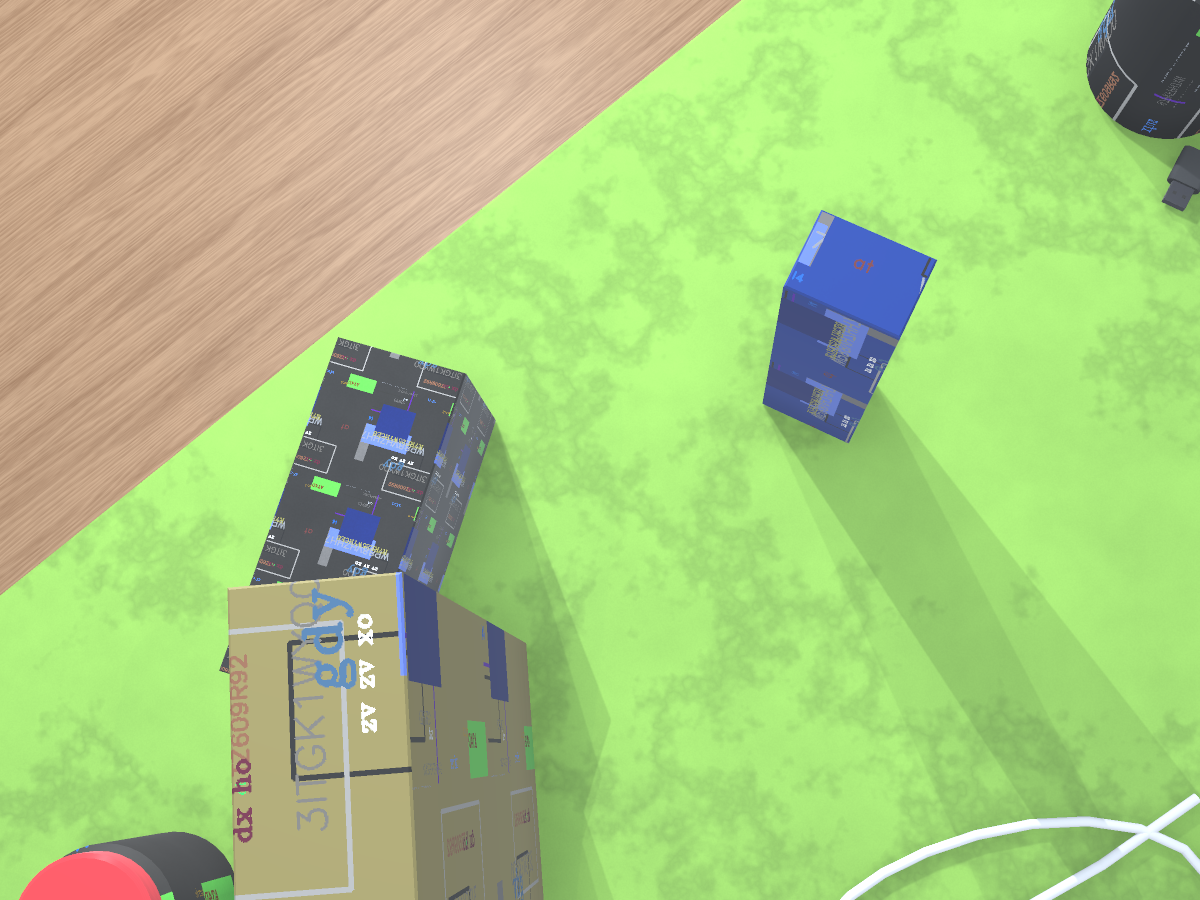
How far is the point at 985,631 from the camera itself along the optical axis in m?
0.689

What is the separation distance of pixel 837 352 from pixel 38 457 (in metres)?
1.304

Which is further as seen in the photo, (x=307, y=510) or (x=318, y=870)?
(x=307, y=510)

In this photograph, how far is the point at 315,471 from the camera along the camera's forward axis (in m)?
0.632

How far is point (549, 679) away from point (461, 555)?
79 mm

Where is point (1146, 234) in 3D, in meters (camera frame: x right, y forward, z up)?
(0.289, 0.726, 0.114)

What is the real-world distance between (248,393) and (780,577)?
1068 mm

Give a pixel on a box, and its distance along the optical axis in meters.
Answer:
(841, 323), 0.544 meters

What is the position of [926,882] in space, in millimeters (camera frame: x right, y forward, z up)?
(158, 666, -210)

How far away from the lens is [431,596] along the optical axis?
0.456 m

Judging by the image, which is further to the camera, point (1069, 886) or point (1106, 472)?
point (1106, 472)

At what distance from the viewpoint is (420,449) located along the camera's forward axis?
630 millimetres

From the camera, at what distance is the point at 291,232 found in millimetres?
1670

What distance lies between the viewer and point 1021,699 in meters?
0.681

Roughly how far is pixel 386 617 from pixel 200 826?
13.78 inches

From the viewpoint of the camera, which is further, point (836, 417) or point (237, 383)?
point (237, 383)

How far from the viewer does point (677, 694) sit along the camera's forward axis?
0.694m

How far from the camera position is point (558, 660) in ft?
2.302
